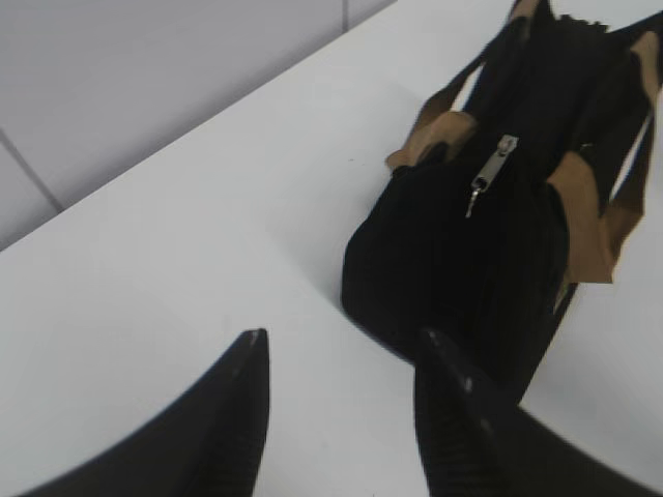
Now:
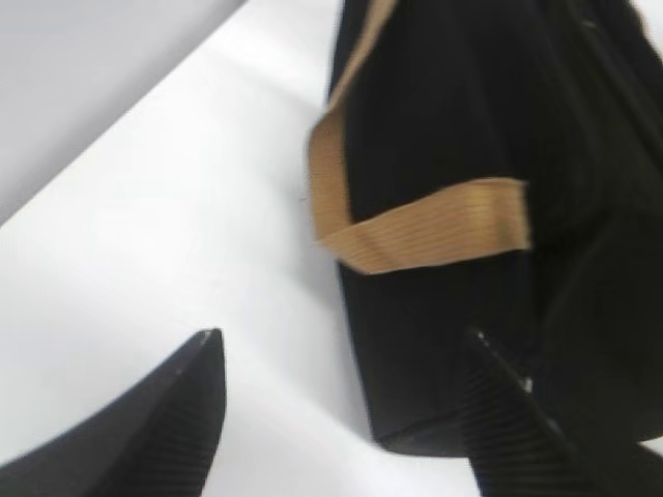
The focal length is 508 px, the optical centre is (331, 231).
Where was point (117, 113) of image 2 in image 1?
[258, 88]
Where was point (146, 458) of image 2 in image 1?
on the gripper
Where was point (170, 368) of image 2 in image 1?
on the gripper
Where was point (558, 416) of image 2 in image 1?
on the gripper
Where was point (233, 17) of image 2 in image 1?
[350, 33]
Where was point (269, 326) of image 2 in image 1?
[326, 228]
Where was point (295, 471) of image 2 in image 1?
[322, 315]
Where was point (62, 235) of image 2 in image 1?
[208, 154]
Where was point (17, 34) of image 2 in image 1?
[208, 22]
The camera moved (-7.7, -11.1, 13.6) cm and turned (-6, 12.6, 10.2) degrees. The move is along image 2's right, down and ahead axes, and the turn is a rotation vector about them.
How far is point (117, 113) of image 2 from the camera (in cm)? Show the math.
In image 1: (258, 88)
Lens distortion: small
With the camera's turn undone = (258, 88) rotated by (6, -12.6, -10.2) degrees = (101, 45)
Disparity in y = 45 - 113 = -68 px
Pixels from centre = 45 - 231 = -186 px
Depth = (focal length * move down - pixels from centre * move ahead) / disparity = (508 * (-11.1) - (-186) * 13.6) / (-68) = (-5638.8 - (-2529.6)) / (-68) = -3109.2 / (-68) = 45.7 cm
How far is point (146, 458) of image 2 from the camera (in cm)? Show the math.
In image 1: it moves with the camera, so can't triangulate
Estimated depth ≈ 7.5 cm
